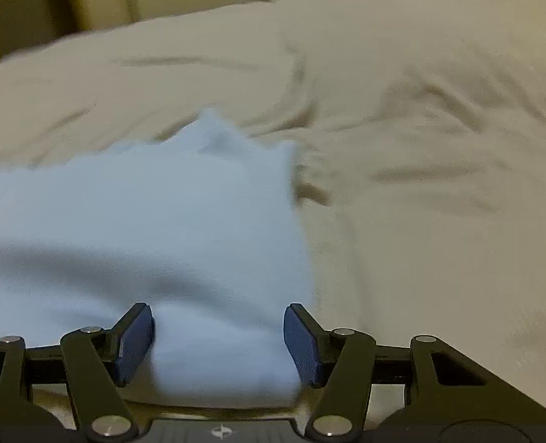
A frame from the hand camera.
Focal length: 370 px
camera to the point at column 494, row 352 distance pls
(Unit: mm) 141 mm
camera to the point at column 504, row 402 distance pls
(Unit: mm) 58 mm
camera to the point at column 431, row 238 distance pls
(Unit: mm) 211 mm
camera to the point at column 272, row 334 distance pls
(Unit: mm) 149 mm
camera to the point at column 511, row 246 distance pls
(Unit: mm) 192 mm
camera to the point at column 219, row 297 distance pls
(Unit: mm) 155 mm
